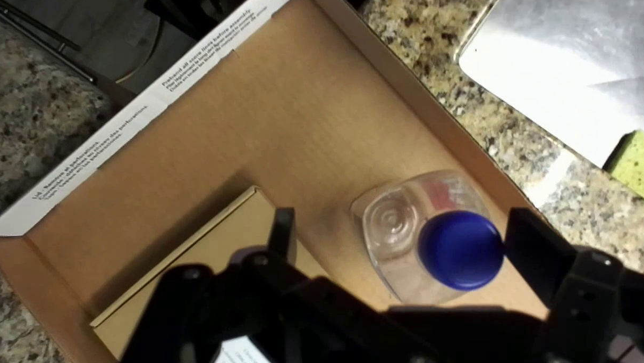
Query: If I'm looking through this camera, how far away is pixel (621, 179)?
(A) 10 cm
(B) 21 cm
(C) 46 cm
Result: C
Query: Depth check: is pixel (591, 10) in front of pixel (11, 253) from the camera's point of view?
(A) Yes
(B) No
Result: B
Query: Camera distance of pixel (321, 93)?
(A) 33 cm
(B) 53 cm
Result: A
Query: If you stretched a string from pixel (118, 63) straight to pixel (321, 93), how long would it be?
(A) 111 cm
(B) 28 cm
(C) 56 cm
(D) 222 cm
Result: A
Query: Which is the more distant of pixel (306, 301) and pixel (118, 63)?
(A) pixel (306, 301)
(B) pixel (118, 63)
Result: B
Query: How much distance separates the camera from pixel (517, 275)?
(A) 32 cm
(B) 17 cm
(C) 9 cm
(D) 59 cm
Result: A
